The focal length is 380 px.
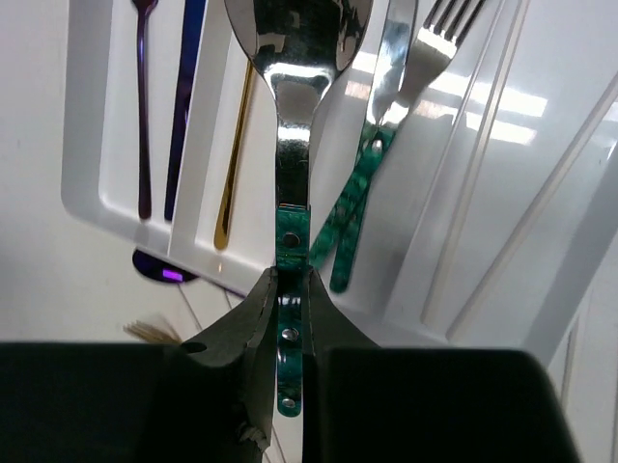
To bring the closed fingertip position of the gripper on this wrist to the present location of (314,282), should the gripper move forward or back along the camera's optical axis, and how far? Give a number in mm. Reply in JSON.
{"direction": "back", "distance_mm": 22}

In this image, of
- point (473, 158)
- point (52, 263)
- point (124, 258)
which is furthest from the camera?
point (52, 263)

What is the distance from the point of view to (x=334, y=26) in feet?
0.361

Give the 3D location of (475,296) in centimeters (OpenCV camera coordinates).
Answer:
(10.9, 3.9, 24.6)

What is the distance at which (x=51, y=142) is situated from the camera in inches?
12.97

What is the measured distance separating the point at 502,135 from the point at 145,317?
12.70 inches

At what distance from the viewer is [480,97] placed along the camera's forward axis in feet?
0.711

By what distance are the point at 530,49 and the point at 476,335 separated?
0.576ft

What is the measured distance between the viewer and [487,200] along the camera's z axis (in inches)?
9.03

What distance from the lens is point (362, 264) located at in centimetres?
26.4

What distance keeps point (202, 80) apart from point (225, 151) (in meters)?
0.050

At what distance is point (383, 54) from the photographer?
0.224m

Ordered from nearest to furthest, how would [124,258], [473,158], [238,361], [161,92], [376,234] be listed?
1. [238,361]
2. [473,158]
3. [376,234]
4. [161,92]
5. [124,258]

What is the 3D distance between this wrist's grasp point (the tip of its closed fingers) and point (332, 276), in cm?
12.0

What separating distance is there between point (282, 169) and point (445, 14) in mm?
153

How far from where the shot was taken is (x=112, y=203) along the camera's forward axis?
32.2 cm

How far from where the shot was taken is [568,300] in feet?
0.755

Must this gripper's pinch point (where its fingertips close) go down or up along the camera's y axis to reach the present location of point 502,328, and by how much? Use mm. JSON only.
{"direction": "down", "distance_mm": 43}

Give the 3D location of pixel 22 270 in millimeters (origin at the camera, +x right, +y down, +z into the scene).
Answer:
(-295, 34, 384)

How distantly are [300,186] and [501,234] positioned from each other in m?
0.160

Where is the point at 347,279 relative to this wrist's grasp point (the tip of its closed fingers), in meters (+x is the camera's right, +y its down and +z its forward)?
(0.033, 0.013, 0.116)

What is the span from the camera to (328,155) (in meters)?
0.252

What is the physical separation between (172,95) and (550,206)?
26.5 centimetres

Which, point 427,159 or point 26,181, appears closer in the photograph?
point 427,159

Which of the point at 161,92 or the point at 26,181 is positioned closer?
the point at 161,92

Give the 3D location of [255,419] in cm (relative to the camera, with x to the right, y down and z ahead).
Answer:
(-1.0, 3.3, 6.9)

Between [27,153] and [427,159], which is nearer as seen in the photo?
[427,159]
